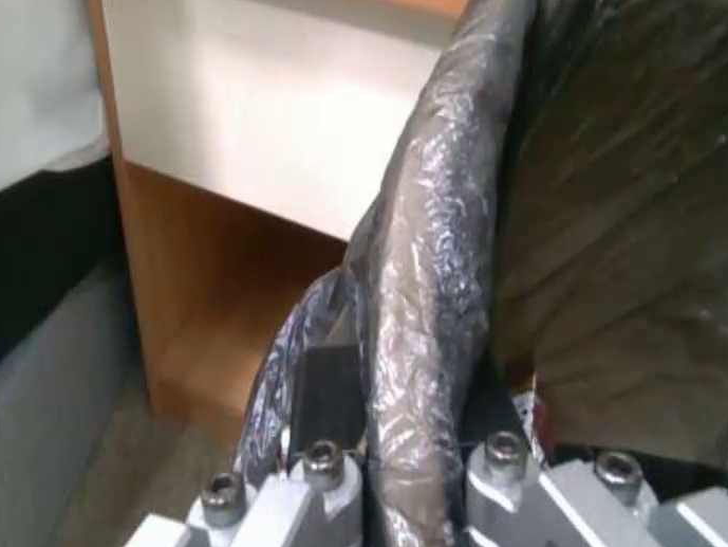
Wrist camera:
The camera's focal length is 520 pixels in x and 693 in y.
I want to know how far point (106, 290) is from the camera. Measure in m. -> 0.540 m.
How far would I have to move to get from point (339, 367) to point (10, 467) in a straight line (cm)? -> 46.9 cm.
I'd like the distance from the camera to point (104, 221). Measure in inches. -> 20.5 in.
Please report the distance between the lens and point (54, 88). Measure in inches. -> 16.6 in.
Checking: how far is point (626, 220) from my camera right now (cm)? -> 19.8 cm.
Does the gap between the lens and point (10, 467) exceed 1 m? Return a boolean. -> False
